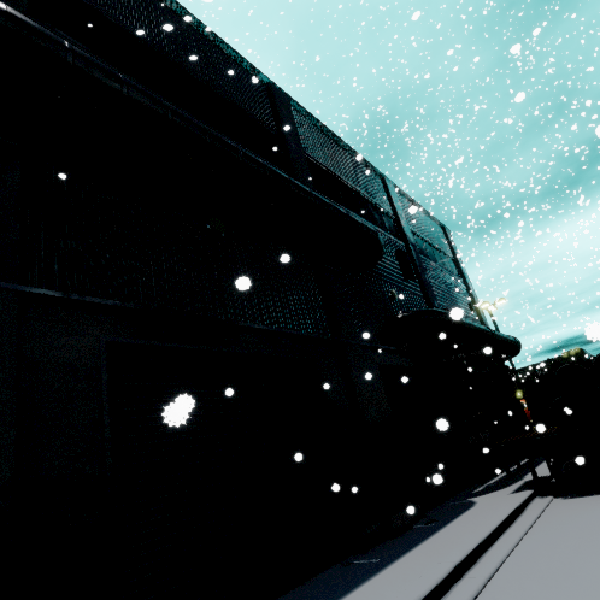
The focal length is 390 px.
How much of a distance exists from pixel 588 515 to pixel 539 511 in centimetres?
118

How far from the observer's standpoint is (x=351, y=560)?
7.36 m

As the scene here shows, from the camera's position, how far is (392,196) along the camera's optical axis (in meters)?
19.7

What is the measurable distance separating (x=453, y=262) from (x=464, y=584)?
73.0ft

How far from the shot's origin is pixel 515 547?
6.34m

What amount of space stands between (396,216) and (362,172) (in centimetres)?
270

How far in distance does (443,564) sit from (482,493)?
6.87 m

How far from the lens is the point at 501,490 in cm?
1076

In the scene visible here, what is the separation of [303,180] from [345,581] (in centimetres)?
1102

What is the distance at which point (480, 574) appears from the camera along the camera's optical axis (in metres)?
5.40

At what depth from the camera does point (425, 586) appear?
487 centimetres

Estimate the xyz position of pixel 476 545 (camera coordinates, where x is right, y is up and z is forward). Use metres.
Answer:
(3.07, -4.24, 6.19)

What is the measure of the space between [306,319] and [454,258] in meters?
18.3

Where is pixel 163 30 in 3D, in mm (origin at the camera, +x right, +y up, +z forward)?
(-3595, 7133, 11135)

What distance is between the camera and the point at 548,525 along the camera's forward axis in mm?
7108

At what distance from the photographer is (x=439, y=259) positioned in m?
22.7

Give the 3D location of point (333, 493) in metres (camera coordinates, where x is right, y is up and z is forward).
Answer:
(0.75, -4.30, 8.23)

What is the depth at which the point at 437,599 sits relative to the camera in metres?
4.83
